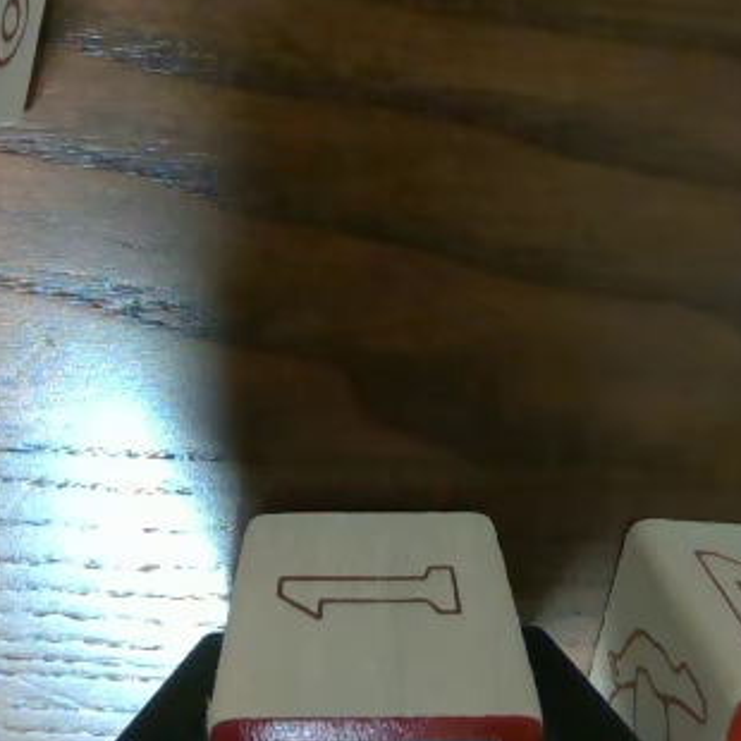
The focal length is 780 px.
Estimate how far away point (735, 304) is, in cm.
8.5
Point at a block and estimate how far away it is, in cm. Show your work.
Position in the image: (374, 699)
Opposite edges: (218, 677), (531, 677)
Span in pixels = 531 − 218 = 313 px
True span ≈ 3.0 cm
Distance = focal length × true span ÷ span in pixels = 780 × 3.0 ÷ 313 = 7.5 cm
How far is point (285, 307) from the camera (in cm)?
8.6
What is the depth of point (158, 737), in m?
0.069
